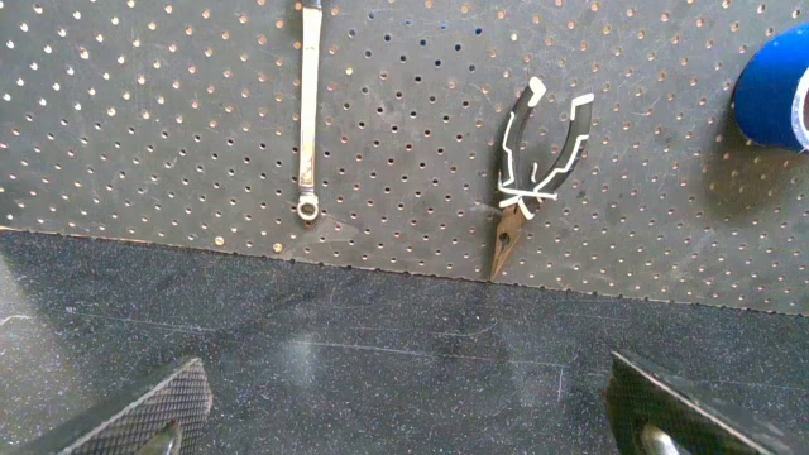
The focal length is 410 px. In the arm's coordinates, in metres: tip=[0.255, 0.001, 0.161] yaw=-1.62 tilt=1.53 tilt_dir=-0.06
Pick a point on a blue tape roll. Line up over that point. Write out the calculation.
Blue tape roll: pixel (771, 103)
Going straight down, the gripper lands: below the picture
Gap right in the picture ≈ 0.242 m
Gap up in the picture ≈ 0.240 m
Picture right, in the arm's axes = (cos(yaw), sin(yaw)) = (cos(-1.62), sin(-1.62)) = (-0.049, -0.999)
Picture up, in the arm's axes = (-sin(yaw), cos(yaw)) = (0.999, -0.049)
Move = gap right × picture right + gap up × picture up = 0.242 × (-0.049, -0.999) + 0.240 × (0.999, -0.049) = (0.228, -0.254) m
New position = tip + move = (0.255, 0.001) + (0.228, -0.254) = (0.483, -0.253) m
Length of the move = √(0.228² + (-0.254)²) = 0.341 m
Lined up before moving (within 0.02 m)? 0.341 ≥ 0.02, so no
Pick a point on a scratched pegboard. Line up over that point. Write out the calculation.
Scratched pegboard: pixel (149, 89)
Going straight down, the gripper lands: below the picture
Gap right in the picture ≈ -0.207 m
Gap up in the picture ≈ 0.248 m
Picture right, in the arm's axes = (cos(yaw), sin(yaw)) = (cos(-1.62), sin(-1.62)) = (-0.049, -0.999)
Picture up, in the arm's axes = (-sin(yaw), cos(yaw)) = (0.999, -0.049)
Move = gap right × picture right + gap up × picture up = -0.207 × (-0.049, -0.999) + 0.248 × (0.999, -0.049) = (0.258, 0.195) m
New position = tip + move = (0.255, 0.001) + (0.258, 0.195) = (0.513, 0.196) m
Length of the move = √(0.258² + 0.195²) = 0.323 m
Lined up before moving (within 0.02 m)? 0.323 ≥ 0.02, so no
